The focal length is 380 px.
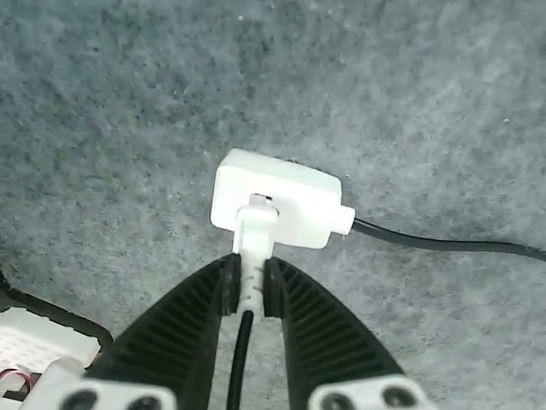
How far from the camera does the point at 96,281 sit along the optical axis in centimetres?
21.5

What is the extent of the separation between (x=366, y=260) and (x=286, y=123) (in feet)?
0.254

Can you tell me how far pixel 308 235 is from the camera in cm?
16.2

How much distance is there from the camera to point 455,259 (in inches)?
6.97

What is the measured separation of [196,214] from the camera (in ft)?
0.592

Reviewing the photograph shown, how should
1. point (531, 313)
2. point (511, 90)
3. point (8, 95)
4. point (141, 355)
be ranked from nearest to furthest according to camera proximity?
point (141, 355) → point (511, 90) → point (8, 95) → point (531, 313)

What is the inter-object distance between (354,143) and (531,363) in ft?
0.541

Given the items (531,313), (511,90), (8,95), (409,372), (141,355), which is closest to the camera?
(141,355)

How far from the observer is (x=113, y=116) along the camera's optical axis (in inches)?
6.22

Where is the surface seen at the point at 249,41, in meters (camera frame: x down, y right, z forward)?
(-0.058, -0.011, 0.136)

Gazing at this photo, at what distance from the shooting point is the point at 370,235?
0.572ft

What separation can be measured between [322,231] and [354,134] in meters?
0.042

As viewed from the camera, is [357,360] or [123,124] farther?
[123,124]

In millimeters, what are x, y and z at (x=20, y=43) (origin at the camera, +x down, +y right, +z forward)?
(-61, -99, 145)

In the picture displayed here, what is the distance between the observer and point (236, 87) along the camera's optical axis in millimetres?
146

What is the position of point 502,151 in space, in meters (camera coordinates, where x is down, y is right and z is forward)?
(-0.020, 0.084, 0.147)

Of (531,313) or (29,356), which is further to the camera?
(29,356)

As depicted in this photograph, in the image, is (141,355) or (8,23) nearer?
(141,355)

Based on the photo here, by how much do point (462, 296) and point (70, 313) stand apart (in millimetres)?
222

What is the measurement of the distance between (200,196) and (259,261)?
2.17 inches

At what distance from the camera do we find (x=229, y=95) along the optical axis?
14.7 centimetres

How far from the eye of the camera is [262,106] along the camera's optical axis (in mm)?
148

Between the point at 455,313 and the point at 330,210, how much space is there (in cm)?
9.4
